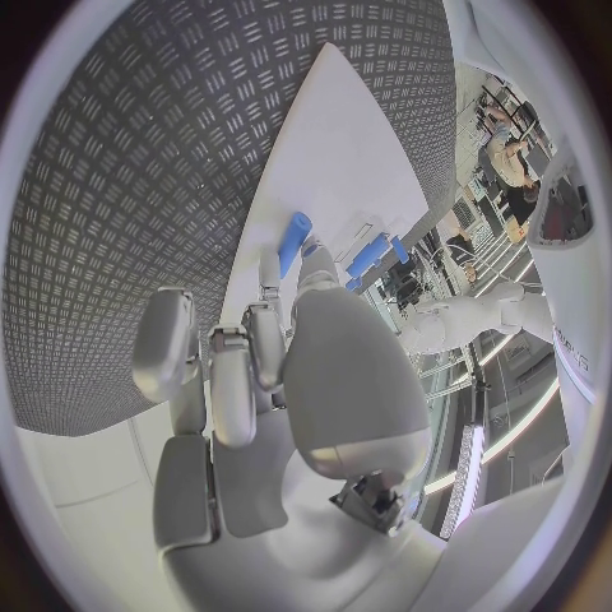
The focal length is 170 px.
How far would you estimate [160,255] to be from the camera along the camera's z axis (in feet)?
0.259

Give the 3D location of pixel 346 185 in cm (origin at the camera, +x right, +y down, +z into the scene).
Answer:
(3.5, -7.4, 11.6)

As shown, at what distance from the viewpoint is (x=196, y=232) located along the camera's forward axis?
0.085m

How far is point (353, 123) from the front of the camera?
0.074 meters

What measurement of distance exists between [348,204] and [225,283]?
0.122 m

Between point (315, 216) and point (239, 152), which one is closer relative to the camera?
point (239, 152)

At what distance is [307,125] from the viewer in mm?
67

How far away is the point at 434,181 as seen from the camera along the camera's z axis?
0.196 meters

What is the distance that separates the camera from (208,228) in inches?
3.48

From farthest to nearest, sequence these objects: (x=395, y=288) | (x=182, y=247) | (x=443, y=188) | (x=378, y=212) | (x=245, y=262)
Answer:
(x=395, y=288) → (x=443, y=188) → (x=378, y=212) → (x=245, y=262) → (x=182, y=247)

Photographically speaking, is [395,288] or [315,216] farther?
[395,288]

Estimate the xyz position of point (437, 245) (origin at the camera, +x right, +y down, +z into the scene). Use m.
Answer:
(0.636, -0.224, 0.624)

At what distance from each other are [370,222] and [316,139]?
0.107 meters

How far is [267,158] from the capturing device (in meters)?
0.075

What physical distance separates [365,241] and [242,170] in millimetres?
155

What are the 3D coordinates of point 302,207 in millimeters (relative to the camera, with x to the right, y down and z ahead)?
(2, -56, 113)

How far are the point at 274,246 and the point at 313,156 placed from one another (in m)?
0.064

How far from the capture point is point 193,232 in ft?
0.274

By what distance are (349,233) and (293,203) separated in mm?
84

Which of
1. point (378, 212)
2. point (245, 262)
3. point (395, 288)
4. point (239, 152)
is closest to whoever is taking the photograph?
point (239, 152)

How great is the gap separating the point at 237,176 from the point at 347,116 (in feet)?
0.212

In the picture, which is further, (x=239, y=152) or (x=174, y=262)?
(x=174, y=262)

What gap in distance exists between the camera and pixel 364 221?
6.14 inches
